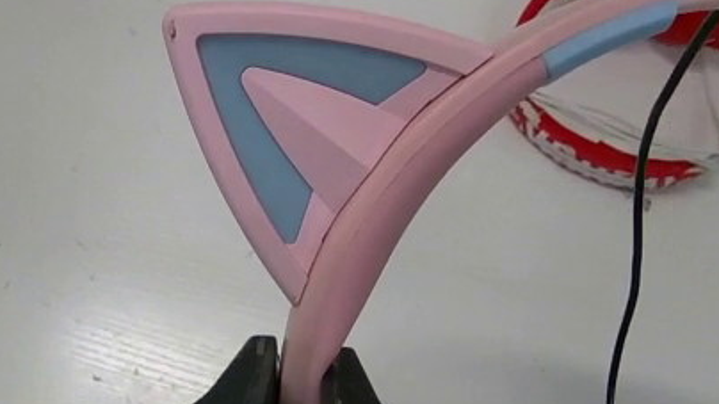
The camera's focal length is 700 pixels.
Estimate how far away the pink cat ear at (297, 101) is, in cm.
10.9
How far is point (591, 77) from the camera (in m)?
0.52
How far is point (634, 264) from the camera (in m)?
0.48
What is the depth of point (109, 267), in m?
0.47
